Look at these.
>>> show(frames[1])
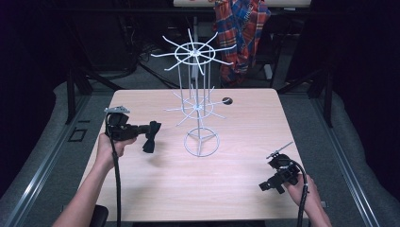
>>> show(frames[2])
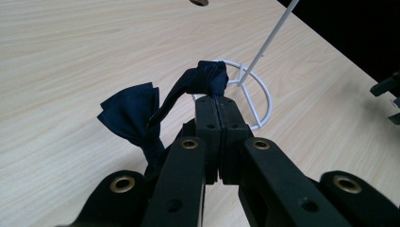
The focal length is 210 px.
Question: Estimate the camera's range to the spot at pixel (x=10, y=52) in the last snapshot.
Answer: Approximately 25.6 centimeters.

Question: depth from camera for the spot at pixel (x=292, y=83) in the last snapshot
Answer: Approximately 39.2 centimeters.

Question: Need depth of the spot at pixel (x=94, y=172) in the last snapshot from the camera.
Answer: Approximately 21.3 centimeters.

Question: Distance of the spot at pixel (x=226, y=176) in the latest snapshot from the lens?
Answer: Approximately 8.8 centimeters.

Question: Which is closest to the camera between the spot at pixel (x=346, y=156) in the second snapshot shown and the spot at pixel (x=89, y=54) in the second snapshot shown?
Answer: The spot at pixel (x=89, y=54) in the second snapshot shown.

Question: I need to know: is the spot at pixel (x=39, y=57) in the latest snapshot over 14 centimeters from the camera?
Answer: Yes.

